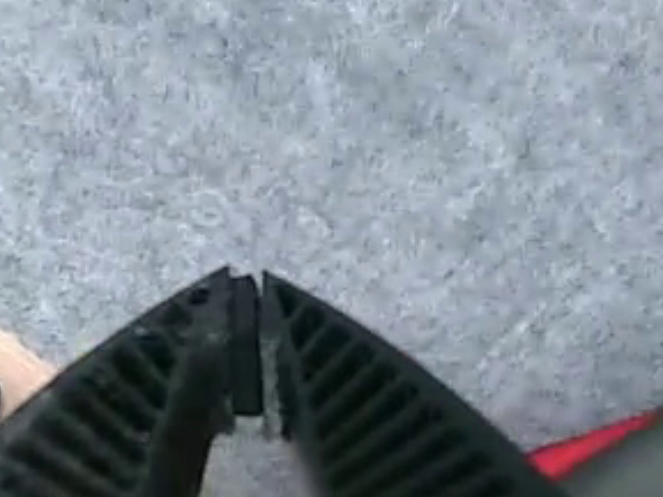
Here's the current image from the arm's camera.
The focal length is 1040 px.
**is point (31, 63) further away than 30 cm from cam**
no

**How far does the camera sit from point (328, 130) (cm)? Digits only.**
23.5

**the depth at point (298, 49) (cm)? Digits only.**
22.7

**depth of point (634, 459)
I need it in cm. Digits only.**
26.3

**camera to point (385, 254) distance pls
I need it in cm. Digits only.**
25.0

**How long would a straight line from point (328, 130) to point (31, 63) be (cm)? Digits only.**
6.8

**How far apart, point to point, are point (118, 261) and point (298, 49) (cm)? Digits only.**
6.8

